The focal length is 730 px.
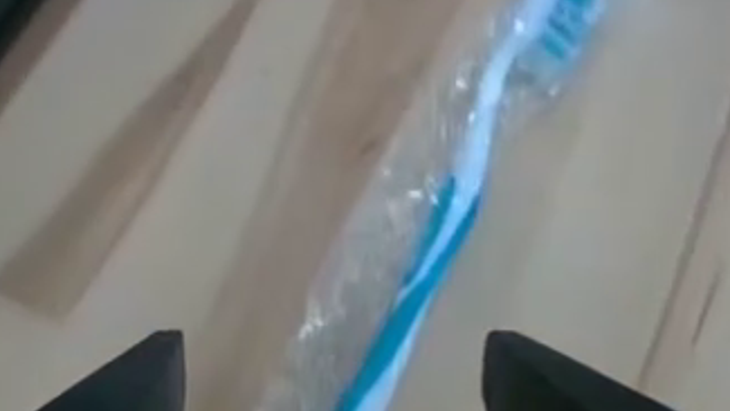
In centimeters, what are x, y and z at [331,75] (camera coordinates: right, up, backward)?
(-0.9, 3.4, -19.0)

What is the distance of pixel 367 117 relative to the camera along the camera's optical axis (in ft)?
0.616

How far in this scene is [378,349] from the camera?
168 millimetres

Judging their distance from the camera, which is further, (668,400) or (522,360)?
(668,400)

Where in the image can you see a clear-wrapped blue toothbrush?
(443, 250)

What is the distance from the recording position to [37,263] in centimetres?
15.9

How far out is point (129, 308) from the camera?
0.160m

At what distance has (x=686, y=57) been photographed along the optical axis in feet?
0.698

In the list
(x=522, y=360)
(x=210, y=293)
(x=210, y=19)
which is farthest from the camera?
(x=210, y=19)

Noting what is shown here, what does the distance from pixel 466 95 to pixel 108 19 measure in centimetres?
9.5

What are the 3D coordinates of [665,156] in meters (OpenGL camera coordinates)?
(0.078, 0.013, -0.201)

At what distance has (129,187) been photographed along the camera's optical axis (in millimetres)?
169

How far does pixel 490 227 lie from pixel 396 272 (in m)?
0.027

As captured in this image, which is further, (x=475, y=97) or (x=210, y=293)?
(x=475, y=97)

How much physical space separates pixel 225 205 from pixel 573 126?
93 millimetres

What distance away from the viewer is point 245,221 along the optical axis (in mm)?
172

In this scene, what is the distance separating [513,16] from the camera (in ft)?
0.676

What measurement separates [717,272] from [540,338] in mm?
51
